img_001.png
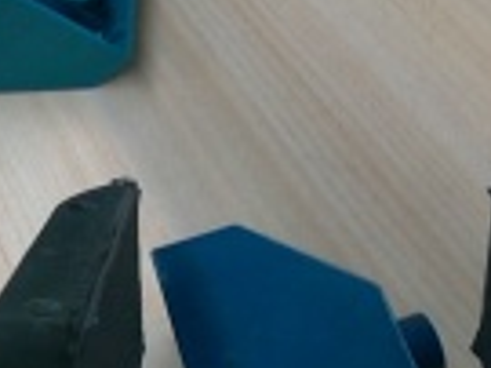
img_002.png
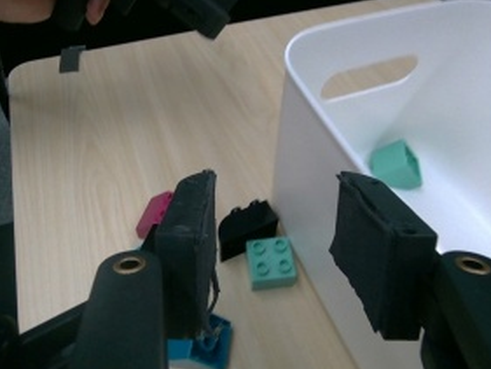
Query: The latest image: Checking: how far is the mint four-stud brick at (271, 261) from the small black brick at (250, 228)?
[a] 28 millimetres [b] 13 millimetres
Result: [a] 28 millimetres
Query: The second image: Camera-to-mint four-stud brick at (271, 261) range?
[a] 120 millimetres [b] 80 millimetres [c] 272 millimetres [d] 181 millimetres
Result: [c] 272 millimetres
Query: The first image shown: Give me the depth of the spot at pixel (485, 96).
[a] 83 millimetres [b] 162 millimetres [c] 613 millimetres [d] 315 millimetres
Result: [b] 162 millimetres
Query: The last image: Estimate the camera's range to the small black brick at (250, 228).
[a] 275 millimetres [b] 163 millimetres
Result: [a] 275 millimetres
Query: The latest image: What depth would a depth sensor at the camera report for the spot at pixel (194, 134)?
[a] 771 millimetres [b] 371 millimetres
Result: [b] 371 millimetres
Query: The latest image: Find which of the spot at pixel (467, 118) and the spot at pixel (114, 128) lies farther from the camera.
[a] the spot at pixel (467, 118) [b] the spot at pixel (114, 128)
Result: [b] the spot at pixel (114, 128)
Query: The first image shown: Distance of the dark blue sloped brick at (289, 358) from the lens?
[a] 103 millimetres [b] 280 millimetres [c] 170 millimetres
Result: [a] 103 millimetres
